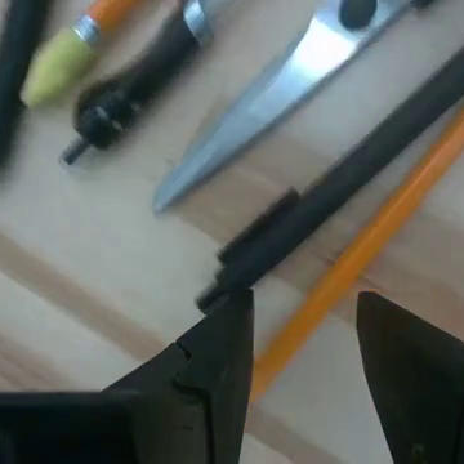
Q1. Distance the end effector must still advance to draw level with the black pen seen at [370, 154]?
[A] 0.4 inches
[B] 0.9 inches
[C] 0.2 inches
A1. B

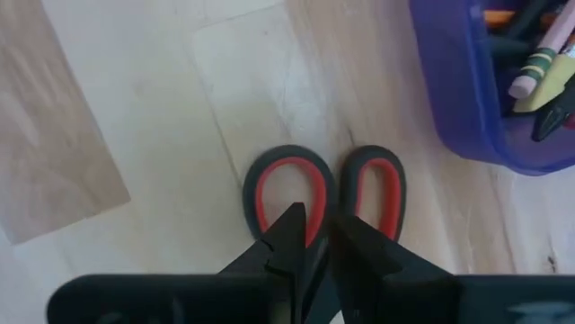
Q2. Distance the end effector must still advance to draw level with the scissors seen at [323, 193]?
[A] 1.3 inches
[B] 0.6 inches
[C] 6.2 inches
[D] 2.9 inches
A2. B

